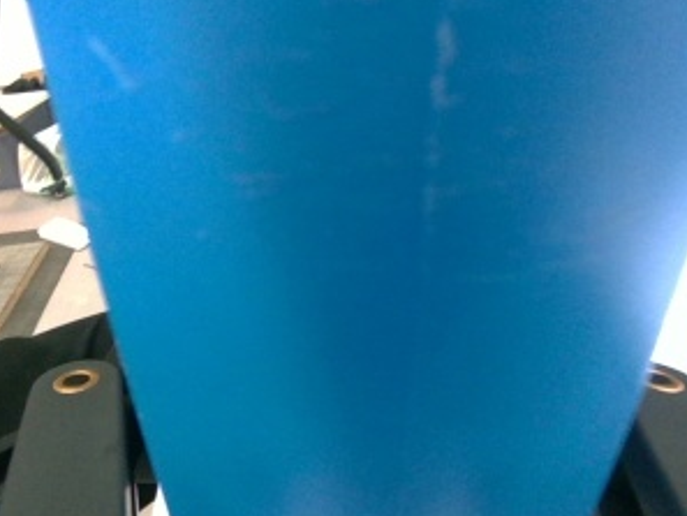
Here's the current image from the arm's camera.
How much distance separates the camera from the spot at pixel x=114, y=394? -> 7.9 centimeters
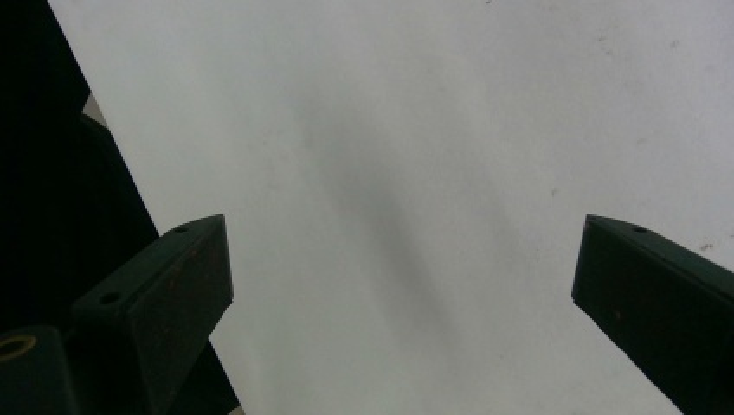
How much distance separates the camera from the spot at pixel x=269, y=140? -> 16.1 centimeters
